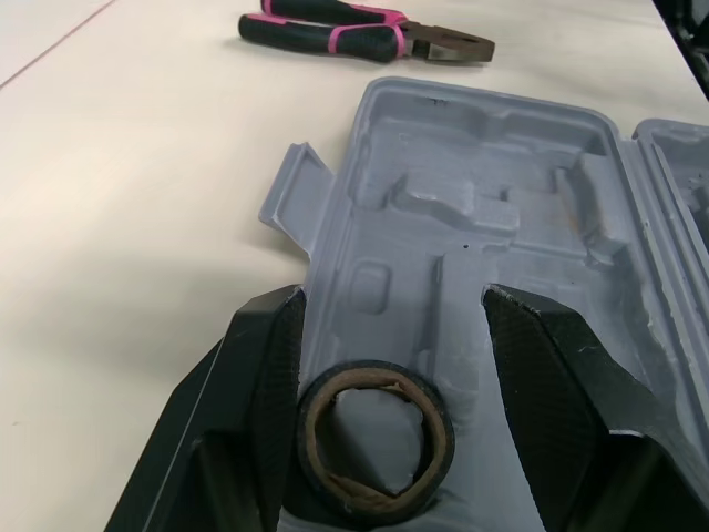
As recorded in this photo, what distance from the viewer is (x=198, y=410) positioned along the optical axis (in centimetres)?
6.2

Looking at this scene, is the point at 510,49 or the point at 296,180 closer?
the point at 296,180

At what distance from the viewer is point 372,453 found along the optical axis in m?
0.113

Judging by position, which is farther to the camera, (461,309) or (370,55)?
(370,55)

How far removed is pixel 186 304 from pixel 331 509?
79 mm

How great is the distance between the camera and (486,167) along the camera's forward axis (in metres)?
0.195

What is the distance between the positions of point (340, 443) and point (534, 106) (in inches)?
6.94

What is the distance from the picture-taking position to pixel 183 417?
0.062 m

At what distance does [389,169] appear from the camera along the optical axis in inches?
7.39

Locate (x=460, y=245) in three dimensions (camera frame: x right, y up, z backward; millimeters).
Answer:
(39, 8, -162)

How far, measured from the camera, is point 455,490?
11.0cm

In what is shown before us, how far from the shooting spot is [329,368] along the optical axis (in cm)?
12.5

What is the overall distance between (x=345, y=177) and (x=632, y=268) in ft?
0.362

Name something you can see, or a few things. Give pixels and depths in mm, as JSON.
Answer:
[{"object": "black tape roll", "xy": [377, 369], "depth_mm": 124}]

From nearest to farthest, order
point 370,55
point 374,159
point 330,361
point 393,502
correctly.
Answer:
point 393,502, point 330,361, point 374,159, point 370,55

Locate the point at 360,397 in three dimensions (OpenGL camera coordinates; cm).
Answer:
(0.2, -3.6, -12.1)

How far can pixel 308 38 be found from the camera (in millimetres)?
252

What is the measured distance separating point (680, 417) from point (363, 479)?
93mm
